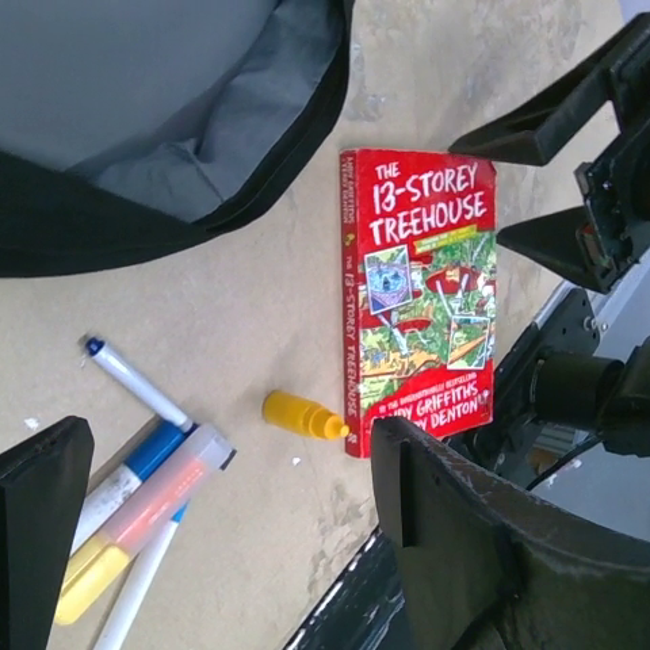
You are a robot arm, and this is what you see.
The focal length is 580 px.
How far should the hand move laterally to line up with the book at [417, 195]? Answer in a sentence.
Centering the tool tip on the book at [417, 195] calls for a sideways translation of 4.1 inches right.

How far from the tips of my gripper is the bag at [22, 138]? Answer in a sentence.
The bag at [22, 138] sits 6.4 inches from the gripper's fingertips.

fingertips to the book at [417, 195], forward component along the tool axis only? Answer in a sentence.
Along the tool axis, the book at [417, 195] sits beyond the tool tip by 9.4 inches.

